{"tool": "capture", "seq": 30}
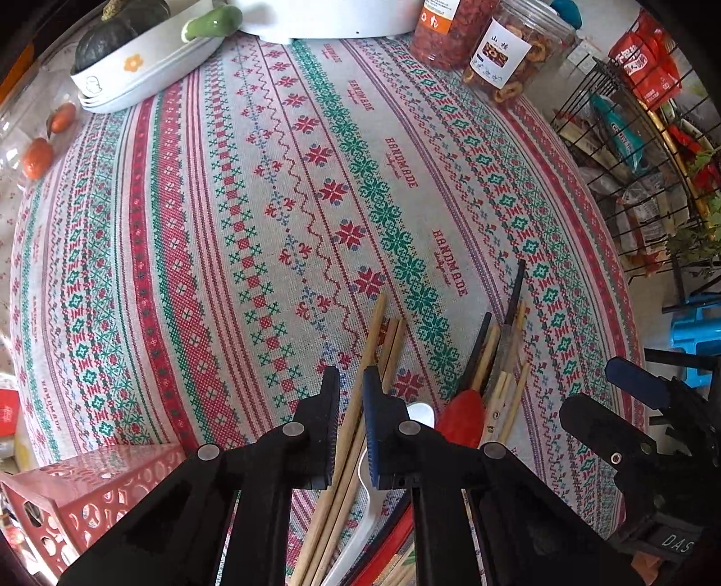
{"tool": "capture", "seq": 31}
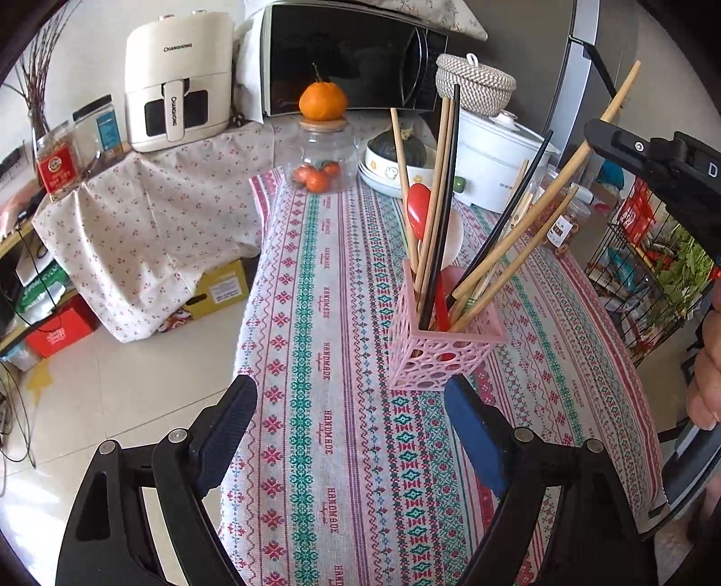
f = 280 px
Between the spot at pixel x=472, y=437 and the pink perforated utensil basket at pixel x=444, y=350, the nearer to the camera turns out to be the spot at pixel x=472, y=437.
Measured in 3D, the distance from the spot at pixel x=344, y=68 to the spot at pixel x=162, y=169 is 42.1cm.
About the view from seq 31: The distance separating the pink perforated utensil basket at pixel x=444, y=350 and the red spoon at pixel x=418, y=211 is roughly 10.3cm.
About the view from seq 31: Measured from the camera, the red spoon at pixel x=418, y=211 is 18.6cm away.
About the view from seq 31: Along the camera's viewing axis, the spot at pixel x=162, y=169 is 40.2cm out.
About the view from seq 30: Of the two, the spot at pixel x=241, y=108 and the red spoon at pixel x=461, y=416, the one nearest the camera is the red spoon at pixel x=461, y=416.
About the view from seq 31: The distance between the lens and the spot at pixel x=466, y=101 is 40.1cm.
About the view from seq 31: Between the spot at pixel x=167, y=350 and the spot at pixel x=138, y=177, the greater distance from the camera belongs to the spot at pixel x=167, y=350.
